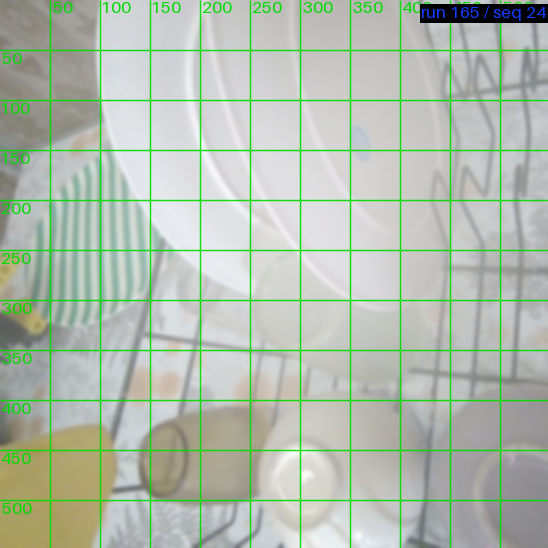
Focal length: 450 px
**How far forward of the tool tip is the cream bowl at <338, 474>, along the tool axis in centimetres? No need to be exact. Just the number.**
11

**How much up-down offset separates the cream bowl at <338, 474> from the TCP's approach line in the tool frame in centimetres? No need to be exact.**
14 down

